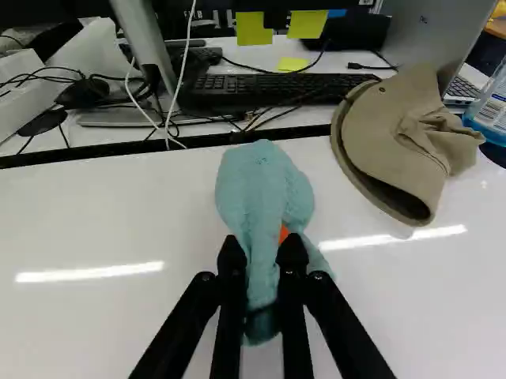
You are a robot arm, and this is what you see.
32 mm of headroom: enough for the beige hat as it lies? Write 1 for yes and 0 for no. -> 0
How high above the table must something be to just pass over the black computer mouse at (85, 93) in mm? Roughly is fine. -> Approximately 36 mm
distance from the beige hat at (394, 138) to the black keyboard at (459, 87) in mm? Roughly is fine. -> Approximately 304 mm
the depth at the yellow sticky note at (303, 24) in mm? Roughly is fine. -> Approximately 378 mm
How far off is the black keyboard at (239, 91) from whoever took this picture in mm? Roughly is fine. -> Approximately 350 mm
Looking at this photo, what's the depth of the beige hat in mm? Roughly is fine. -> Approximately 289 mm
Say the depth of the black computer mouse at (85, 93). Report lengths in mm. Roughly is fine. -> Approximately 359 mm
